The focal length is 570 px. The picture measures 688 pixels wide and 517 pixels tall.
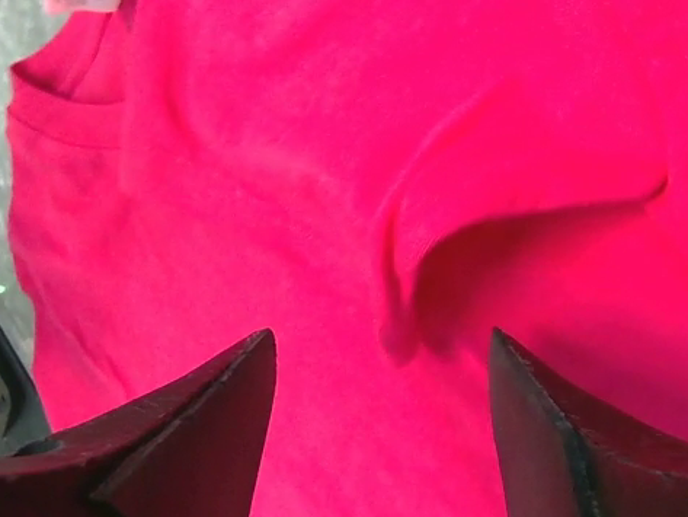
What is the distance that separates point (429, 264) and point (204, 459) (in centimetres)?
9.3

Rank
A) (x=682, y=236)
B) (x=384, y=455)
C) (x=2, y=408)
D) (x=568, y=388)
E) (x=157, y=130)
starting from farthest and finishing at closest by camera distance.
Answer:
(x=2, y=408) → (x=157, y=130) → (x=384, y=455) → (x=682, y=236) → (x=568, y=388)

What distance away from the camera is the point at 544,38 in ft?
0.429

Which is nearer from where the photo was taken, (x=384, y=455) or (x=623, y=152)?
(x=623, y=152)

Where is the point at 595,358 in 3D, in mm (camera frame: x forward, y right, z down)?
(143, 65, 26)

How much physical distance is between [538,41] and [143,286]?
218 millimetres

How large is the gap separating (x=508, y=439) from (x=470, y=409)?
59 millimetres

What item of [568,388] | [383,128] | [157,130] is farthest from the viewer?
[157,130]

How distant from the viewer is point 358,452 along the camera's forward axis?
20.9 centimetres

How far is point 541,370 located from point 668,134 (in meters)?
0.059

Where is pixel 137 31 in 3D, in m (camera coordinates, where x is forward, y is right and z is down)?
(0.227, -0.078, -0.086)

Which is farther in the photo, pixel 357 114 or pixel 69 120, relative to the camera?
pixel 69 120

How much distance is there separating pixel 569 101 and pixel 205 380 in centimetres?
10.0

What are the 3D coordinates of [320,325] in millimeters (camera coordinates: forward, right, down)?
(208, -8, 24)

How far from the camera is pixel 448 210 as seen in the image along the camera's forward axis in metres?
0.154

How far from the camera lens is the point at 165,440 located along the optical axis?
0.083 m

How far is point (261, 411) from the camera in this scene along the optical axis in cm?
13.4

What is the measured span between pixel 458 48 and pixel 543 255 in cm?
5.8

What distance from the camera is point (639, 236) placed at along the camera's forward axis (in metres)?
0.129

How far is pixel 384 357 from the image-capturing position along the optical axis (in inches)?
7.50

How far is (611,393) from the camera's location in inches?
5.57

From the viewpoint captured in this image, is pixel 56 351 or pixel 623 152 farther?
pixel 56 351

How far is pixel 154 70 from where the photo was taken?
22.8cm
